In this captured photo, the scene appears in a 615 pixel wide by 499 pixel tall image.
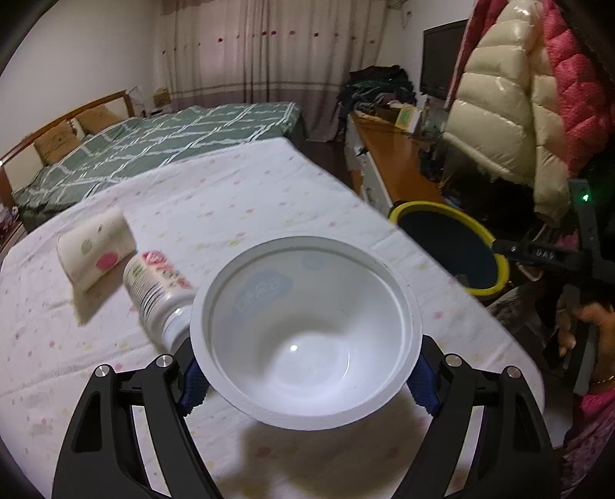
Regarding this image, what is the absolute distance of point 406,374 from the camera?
0.072 metres

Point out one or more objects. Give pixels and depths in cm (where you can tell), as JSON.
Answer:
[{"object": "dotted tablecloth", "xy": [268, 200], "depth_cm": 29.4}, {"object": "bin", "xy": [496, 264], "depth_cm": 32.8}, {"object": "green bed", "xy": [153, 138], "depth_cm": 119.3}, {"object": "white bottle", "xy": [157, 288], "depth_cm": 13.4}, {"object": "white plastic bowl", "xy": [307, 338], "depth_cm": 11.0}, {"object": "paper cup", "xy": [96, 253]}]

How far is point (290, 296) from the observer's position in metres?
0.114

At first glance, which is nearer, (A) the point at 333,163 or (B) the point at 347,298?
(B) the point at 347,298

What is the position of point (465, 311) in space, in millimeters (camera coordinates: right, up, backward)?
(151, -55, -180)

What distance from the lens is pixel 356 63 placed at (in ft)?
6.890

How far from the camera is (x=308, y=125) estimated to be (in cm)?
260.3

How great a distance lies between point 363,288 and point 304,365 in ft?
0.151

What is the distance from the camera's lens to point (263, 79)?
88.50 inches

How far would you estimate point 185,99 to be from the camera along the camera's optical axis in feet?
7.682

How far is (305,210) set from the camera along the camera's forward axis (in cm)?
28.0

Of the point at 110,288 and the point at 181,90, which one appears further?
the point at 181,90

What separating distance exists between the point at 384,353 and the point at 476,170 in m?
0.727

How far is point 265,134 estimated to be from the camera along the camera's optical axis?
101.2cm

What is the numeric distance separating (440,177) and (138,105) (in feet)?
10.961

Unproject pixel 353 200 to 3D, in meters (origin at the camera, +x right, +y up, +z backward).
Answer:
(0.064, 0.070, -0.304)

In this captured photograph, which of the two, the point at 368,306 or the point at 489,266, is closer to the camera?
the point at 368,306

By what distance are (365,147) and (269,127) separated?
1.690ft
